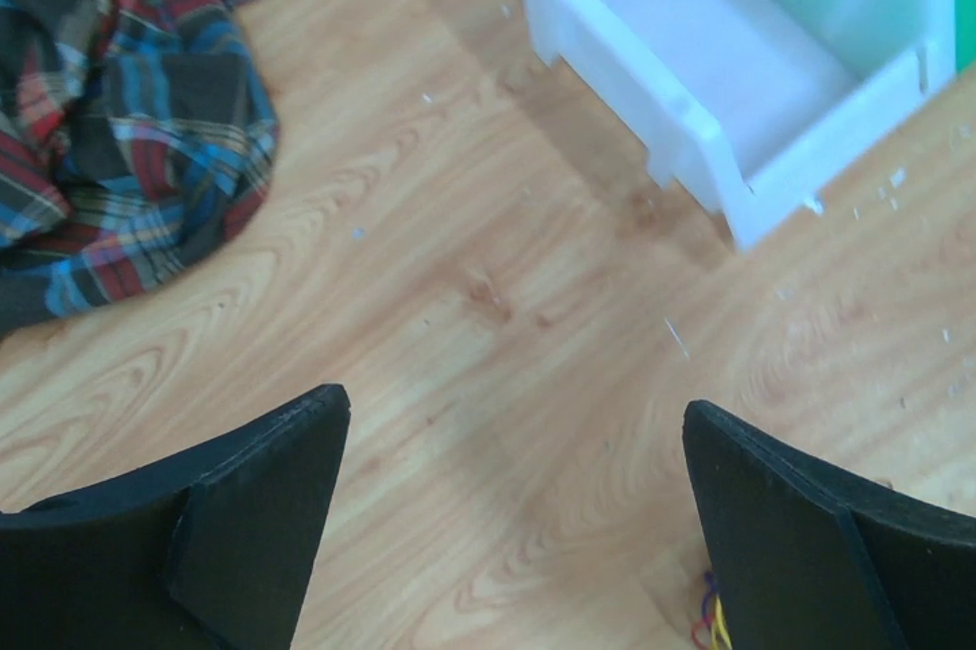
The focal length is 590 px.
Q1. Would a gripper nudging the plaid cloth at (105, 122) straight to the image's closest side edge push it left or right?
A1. left

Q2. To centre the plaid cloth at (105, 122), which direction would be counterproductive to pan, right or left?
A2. right

